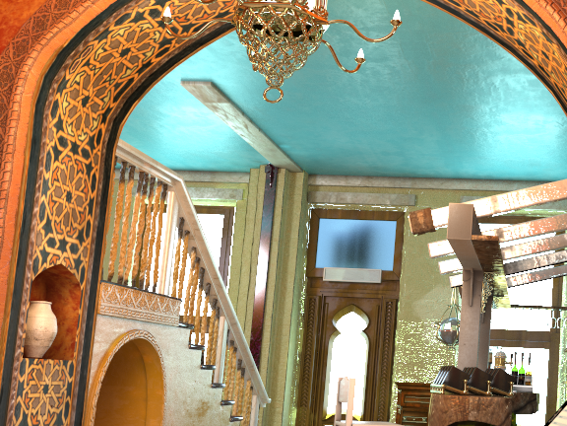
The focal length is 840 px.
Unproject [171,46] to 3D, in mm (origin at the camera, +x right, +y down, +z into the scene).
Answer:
(-820, -1232, 6754)

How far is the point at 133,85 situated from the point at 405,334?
709 cm

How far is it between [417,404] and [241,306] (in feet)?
10.3

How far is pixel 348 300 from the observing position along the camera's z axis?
13.3 metres

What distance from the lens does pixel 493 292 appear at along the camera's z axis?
903cm

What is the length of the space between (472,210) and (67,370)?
3.09 meters

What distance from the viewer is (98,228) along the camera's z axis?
6.78 m

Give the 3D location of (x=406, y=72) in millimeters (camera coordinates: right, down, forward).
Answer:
(1231, -1438, 8671)

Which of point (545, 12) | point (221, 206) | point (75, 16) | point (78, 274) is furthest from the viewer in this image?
point (221, 206)

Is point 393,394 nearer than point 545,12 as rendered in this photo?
No

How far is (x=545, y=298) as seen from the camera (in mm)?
12261

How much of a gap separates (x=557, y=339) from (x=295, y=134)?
4.95m

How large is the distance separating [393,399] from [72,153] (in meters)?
7.58

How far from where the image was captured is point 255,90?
9785 mm

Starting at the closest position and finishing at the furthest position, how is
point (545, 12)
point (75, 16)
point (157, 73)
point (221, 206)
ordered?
point (545, 12) < point (75, 16) < point (157, 73) < point (221, 206)

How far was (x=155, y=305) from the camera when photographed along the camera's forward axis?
7679 millimetres

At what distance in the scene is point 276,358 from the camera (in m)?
12.8

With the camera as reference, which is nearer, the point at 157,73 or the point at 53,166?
the point at 53,166

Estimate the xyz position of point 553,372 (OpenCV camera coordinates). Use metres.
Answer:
(4.04, 2.37, 11.97)

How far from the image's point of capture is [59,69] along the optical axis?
6109mm

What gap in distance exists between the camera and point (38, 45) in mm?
5891

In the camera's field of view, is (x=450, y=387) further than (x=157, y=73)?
No

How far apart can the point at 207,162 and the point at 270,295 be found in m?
2.29
